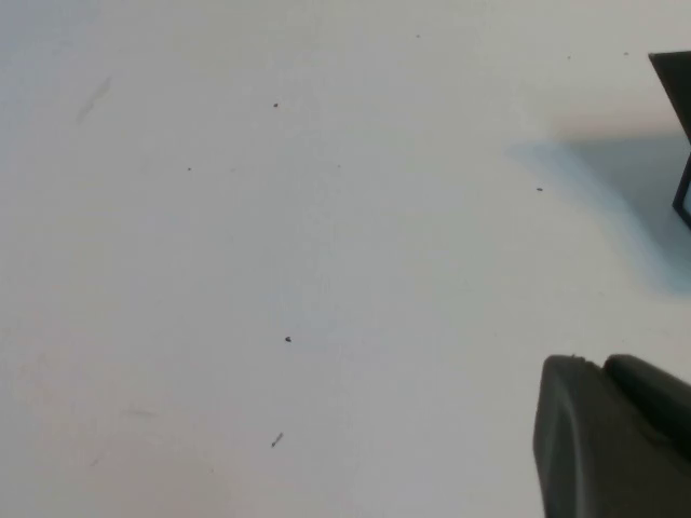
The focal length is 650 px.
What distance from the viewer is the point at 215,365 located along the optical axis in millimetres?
309

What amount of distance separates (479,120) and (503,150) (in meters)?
0.04

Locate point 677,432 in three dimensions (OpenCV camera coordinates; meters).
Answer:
(0.044, 0.022, 0.086)

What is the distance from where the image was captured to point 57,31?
1.981ft

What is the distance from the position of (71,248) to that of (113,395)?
11.8cm

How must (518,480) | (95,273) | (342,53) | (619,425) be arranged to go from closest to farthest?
(619,425)
(518,480)
(95,273)
(342,53)

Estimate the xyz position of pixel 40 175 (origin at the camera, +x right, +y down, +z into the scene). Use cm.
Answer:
(-20.1, -6.2, 43.9)

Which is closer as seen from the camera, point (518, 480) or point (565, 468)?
point (565, 468)

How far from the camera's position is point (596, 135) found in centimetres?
41.1

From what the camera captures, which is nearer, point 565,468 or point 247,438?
point 565,468

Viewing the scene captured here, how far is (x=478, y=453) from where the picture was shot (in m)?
0.26

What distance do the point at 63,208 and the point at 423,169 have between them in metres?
0.23

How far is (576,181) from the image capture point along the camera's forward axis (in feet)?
1.25

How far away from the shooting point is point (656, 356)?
11.36 inches

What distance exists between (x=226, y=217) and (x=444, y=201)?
129 mm

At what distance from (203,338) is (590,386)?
25.0 cm

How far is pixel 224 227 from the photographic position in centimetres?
38.2

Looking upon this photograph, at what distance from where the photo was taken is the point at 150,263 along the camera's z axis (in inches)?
14.40

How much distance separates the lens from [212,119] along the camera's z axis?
0.47 metres

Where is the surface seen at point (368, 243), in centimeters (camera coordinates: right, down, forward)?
(1.5, -1.4, 36.0)

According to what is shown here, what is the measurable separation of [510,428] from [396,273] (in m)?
0.10

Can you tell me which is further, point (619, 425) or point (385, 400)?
point (385, 400)

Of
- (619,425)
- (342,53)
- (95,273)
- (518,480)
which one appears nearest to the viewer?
(619,425)
